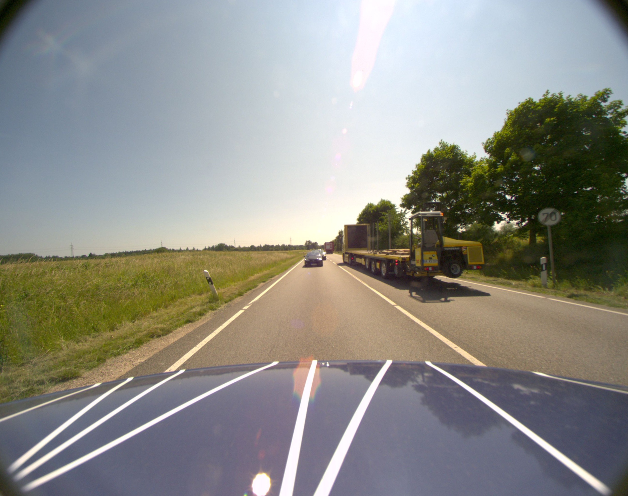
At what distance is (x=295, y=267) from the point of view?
20821mm

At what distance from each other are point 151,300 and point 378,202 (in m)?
42.2

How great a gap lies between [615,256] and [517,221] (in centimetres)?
574

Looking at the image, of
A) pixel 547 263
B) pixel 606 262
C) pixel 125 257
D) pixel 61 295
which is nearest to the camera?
pixel 61 295

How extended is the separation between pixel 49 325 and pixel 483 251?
1015 cm

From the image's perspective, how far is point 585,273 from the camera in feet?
30.0

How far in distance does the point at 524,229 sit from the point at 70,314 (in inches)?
849

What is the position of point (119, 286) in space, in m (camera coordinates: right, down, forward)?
(-7.22, 1.33, 8.11)

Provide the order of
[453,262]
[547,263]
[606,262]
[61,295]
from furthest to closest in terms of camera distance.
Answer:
[547,263] > [606,262] > [61,295] > [453,262]

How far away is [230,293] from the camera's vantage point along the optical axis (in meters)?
8.82

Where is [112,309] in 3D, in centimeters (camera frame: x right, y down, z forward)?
(-532, 155, 579)

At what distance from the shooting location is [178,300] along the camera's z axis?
24.9 ft

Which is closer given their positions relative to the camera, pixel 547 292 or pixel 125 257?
pixel 547 292

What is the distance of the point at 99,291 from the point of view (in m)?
6.90

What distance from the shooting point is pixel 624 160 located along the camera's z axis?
11.2 meters

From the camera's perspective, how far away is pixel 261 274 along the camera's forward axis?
1654 cm

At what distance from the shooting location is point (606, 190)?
913 cm

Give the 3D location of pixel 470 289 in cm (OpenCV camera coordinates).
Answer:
(581, 147, 825)

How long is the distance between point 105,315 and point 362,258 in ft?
43.9

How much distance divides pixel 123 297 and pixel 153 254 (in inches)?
1031

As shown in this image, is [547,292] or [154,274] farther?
[154,274]

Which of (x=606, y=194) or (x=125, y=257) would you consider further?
(x=125, y=257)

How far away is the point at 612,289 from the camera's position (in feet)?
23.6
